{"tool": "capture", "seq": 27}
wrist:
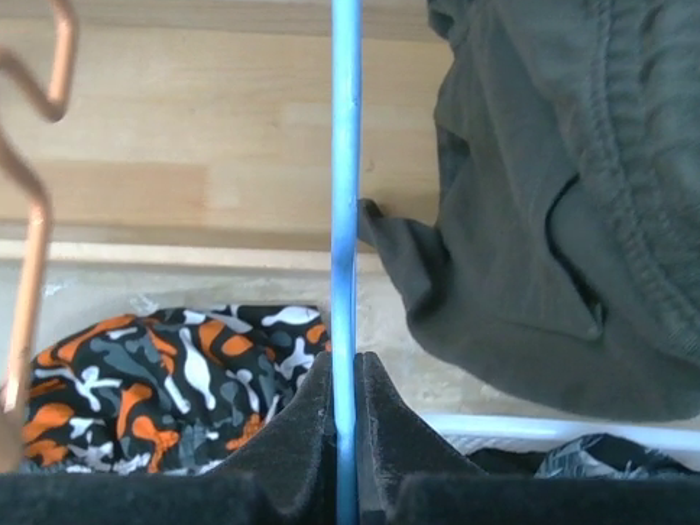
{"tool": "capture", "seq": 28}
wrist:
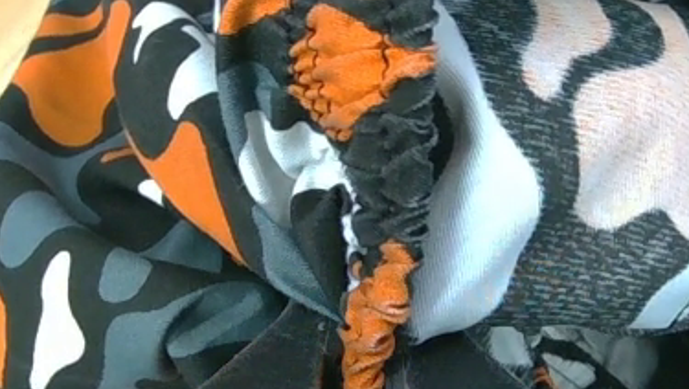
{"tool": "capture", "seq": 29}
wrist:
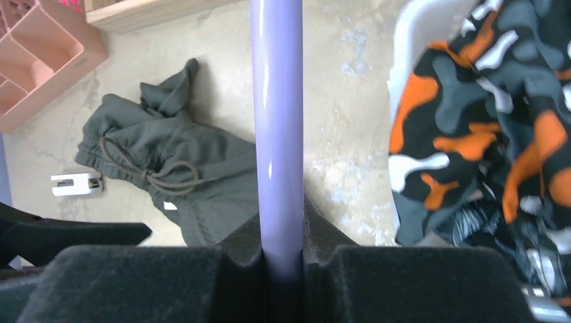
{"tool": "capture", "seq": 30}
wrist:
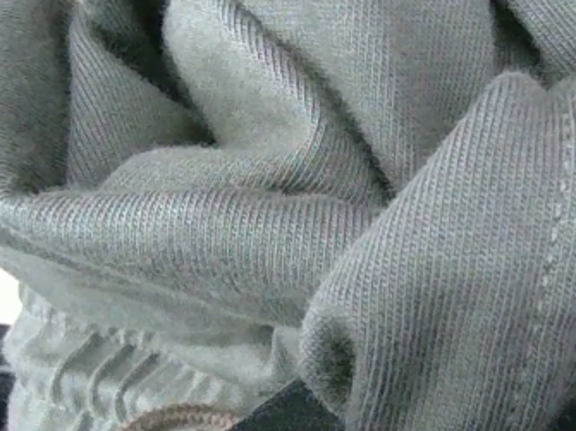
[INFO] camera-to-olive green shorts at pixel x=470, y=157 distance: 0.082 metres
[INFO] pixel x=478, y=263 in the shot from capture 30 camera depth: 0.078 metres
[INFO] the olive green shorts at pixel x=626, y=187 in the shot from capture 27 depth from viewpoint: 0.134 metres
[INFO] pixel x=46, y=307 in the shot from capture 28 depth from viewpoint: 0.137 metres
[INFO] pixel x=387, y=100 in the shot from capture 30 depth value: 0.107 metres
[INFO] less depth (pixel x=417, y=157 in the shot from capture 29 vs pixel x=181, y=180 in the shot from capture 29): Pixel x=417, y=157 in the shot from capture 29
